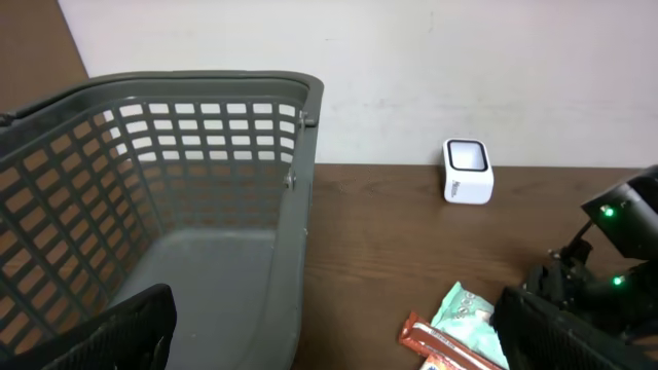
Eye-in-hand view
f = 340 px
From fingertips to the teal packet, what's the distance?
[A] 19.1 cm [B] 4.8 cm [C] 9.6 cm [D] 38.0 cm

[D] 38.0 cm

Would the gripper still be short of the grey basket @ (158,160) after advancing 80 cm in the direction it points?
[A] No [B] Yes

[A] No

So is the grey basket left of the fingers, or right of them?
[A] right [B] left

[B] left

